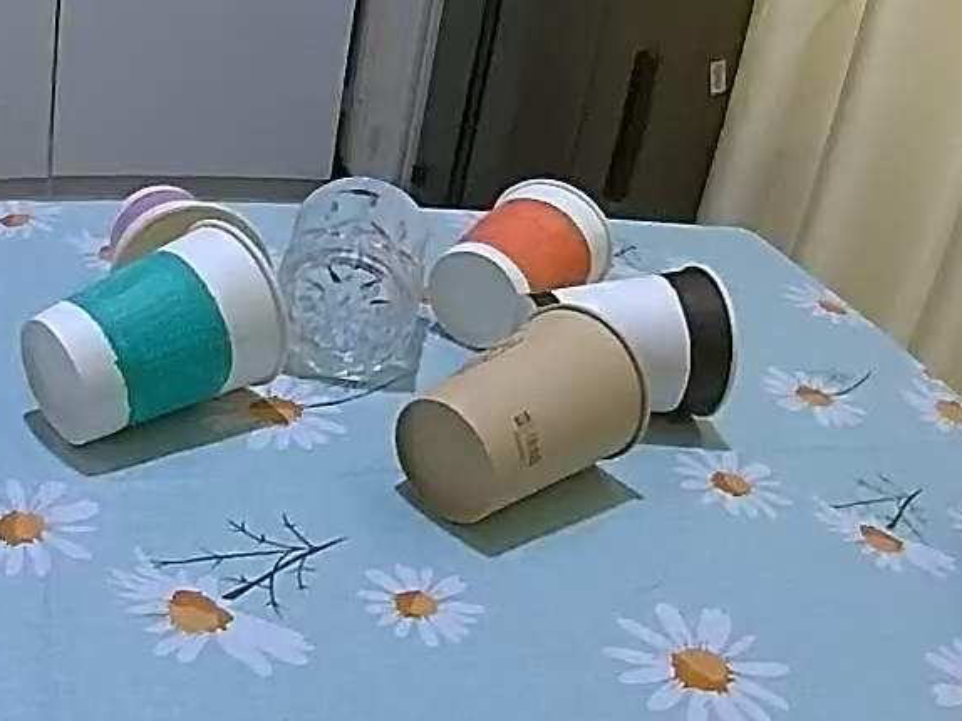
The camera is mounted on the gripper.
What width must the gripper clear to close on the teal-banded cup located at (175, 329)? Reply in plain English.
I'd say 6 centimeters.
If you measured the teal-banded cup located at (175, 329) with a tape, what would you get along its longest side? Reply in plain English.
Estimated 11 centimeters.
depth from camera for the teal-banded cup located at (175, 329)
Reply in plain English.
I'd estimate 39 centimeters.
